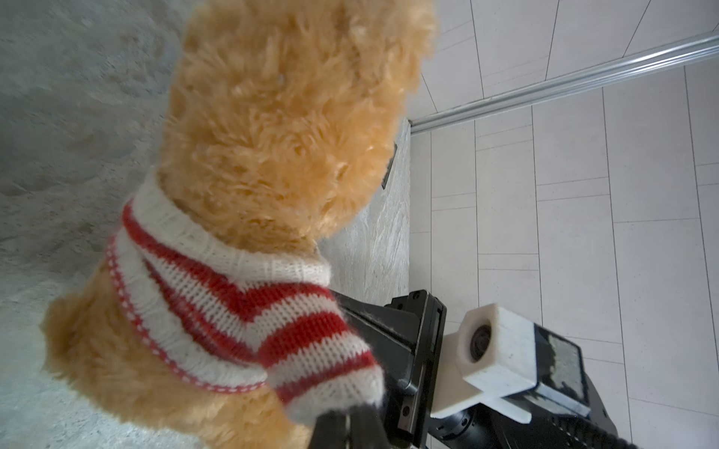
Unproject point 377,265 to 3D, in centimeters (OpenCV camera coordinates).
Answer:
(6.5, 5.3, 53.7)

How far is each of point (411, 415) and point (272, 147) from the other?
0.163m

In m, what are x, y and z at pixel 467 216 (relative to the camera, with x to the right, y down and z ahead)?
(0.341, -0.060, 0.705)

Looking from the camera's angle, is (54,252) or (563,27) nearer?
(54,252)

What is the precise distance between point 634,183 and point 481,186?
0.291 m

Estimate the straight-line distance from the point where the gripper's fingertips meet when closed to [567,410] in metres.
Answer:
0.101

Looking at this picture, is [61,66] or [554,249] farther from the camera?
[554,249]

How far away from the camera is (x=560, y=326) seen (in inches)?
22.71

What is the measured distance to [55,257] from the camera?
154 mm

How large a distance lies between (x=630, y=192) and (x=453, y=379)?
69.4 cm

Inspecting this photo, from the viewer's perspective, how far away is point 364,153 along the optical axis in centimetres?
9.3

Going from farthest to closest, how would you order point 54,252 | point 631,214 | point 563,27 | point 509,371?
1. point 631,214
2. point 563,27
3. point 54,252
4. point 509,371

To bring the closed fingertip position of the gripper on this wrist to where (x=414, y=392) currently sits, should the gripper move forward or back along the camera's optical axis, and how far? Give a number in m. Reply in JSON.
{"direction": "forward", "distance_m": 0.066}

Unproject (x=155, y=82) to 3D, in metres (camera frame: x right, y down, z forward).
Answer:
(-0.155, -0.119, 0.203)

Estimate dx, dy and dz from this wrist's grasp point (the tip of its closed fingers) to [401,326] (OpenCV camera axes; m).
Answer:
(0.039, 0.006, 0.079)

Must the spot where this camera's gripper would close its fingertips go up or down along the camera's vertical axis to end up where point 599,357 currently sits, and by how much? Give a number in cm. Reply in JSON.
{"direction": "down", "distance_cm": 18.6}

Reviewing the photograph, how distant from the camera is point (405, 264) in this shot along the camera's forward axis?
2.243ft

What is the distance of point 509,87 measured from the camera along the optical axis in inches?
25.47

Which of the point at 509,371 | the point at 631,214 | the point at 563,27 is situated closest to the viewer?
the point at 509,371

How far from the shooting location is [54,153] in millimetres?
156

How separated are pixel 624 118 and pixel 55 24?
2.968 feet

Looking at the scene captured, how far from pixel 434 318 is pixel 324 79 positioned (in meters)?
0.173

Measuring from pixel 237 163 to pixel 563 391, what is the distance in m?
0.155

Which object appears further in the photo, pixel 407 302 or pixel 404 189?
pixel 404 189

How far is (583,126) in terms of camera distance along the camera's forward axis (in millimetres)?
594

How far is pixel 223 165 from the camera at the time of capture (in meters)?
0.080

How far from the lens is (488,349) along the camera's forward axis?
0.114 metres
